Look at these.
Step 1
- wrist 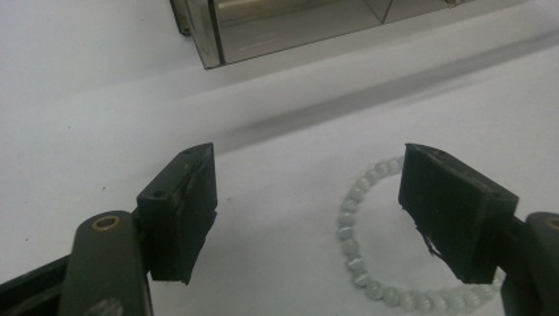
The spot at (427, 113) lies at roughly 14.1 centimetres from the camera.
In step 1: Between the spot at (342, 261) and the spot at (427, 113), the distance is 8.6 centimetres.
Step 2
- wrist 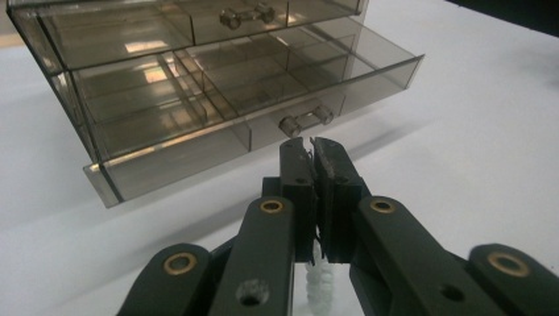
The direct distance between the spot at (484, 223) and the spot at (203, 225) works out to 17.5 centimetres.
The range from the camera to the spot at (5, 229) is 16.1 centimetres.
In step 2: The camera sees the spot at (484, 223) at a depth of 18.0 centimetres.
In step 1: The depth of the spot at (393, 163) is 12.8 centimetres.
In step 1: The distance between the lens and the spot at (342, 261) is 10.7 centimetres.
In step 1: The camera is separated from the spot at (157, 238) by 6.7 centimetres.
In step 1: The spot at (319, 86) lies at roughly 14.9 centimetres from the camera.
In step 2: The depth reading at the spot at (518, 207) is 19.1 centimetres.
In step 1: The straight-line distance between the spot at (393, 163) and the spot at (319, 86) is 5.5 centimetres.
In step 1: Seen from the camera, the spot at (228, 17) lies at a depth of 9.4 centimetres.
